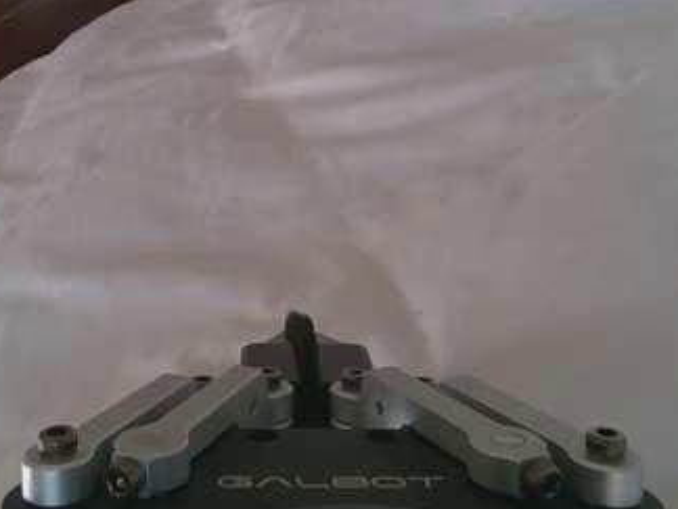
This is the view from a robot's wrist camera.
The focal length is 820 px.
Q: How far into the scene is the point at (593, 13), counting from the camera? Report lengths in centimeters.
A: The camera is 42.1 cm from the point at (593, 13).
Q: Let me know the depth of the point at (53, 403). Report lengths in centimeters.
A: 39.1 cm from the camera.
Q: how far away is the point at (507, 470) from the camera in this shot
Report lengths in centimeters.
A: 12.5 cm.
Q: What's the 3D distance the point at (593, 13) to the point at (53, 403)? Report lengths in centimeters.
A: I'd say 33.2 cm.
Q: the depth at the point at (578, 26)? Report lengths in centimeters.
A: I'd estimate 41.7 cm.
